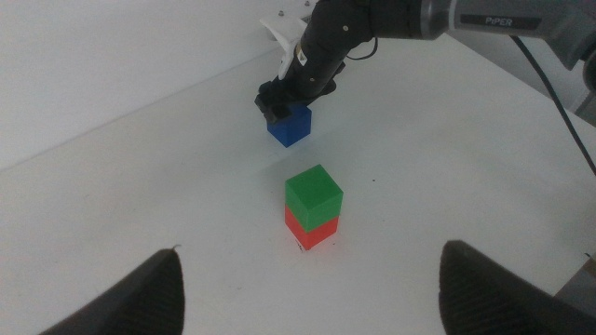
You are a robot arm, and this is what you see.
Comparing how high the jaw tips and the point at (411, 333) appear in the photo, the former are higher.
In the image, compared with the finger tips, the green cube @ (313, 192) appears higher.
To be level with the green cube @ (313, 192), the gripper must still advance 13.5 inches.
